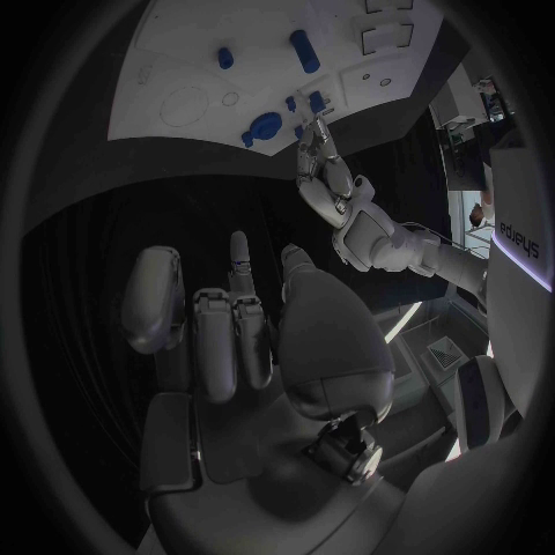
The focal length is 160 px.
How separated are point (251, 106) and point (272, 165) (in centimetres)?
31.7

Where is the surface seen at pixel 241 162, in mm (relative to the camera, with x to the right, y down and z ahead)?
(-91, -249, 370)

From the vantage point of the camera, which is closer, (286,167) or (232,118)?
(232,118)

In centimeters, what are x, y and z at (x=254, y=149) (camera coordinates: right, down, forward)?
(-4.8, -24.9, 32.7)

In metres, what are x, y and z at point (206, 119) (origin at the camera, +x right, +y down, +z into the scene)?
(-0.100, -0.185, 0.168)

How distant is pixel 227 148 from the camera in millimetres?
275

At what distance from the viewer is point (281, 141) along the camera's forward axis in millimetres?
331

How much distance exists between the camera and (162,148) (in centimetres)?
17.4

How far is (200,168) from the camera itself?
301 mm

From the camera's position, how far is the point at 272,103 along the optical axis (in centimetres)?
18.8

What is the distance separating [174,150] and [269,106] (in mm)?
172

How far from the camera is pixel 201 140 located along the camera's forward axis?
0.21 meters

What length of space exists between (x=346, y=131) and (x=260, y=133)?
0.30 meters

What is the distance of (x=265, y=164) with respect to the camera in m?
0.45

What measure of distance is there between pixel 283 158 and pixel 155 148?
0.40 meters

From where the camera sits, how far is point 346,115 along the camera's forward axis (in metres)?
0.26

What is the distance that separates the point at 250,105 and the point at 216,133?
0.07 m

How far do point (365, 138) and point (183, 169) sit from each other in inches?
23.62

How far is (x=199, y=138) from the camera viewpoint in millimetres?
200
